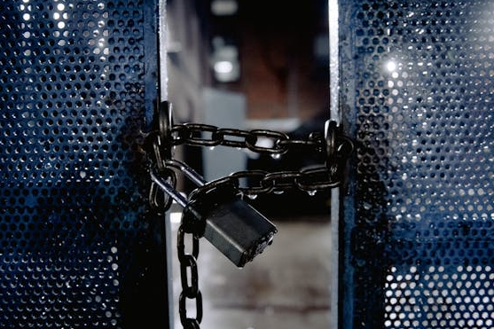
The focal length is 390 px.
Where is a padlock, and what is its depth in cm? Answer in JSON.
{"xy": [222, 217], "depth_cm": 37.7}
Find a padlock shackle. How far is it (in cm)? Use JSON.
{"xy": [186, 171], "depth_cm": 39.4}
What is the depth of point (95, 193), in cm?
46.3
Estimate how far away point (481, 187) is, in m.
0.453
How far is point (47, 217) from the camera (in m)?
0.468
